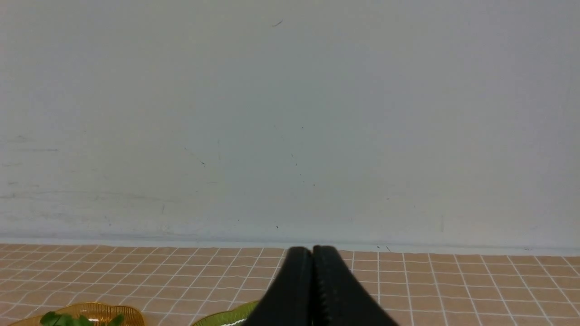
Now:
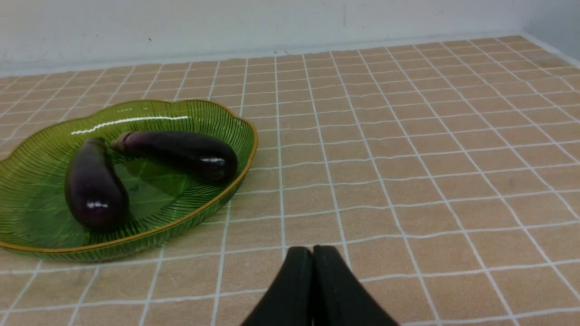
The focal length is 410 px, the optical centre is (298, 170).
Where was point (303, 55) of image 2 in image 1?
[403, 254]
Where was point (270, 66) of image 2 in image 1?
[373, 263]
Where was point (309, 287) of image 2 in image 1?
on the gripper
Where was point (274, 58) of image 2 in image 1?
[377, 254]
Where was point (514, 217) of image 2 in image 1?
out of view
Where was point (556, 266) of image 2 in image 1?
out of view
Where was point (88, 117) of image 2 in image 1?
[233, 313]
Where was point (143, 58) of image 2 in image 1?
[269, 241]
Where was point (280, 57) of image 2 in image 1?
[382, 254]
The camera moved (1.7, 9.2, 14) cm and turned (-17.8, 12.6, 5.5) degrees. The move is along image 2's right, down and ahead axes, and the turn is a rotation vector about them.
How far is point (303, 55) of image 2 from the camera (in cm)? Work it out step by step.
In image 1: (403, 254)
Lens distortion: small
Corrected for the turn = (403, 254) rotated by (17.8, -12.6, -5.5) degrees = (311, 119)
Shift in y = 119 - 55 = 64 px
Pixels from centre = 119 - 170 = -51 px
Depth = (focal length * move down - pixels from centre * move ahead) / shift = (410 * 9.2 - (-51) * 14) / 64 = (3772 - (-714)) / 64 = 4486 / 64 = 70.1 cm
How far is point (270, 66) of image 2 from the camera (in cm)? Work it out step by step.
In image 1: (373, 263)
Lens distortion: small
Corrected for the turn = (373, 263) rotated by (17.8, -12.6, -5.5) degrees = (283, 130)
Shift in y = 130 - 66 = 64 px
Pixels from centre = 130 - 170 = -40 px
Depth = (focal length * move down - pixels from centre * move ahead) / shift = (410 * 9.2 - (-40) * 14) / 64 = (3772 - (-560)) / 64 = 4332 / 64 = 67.7 cm
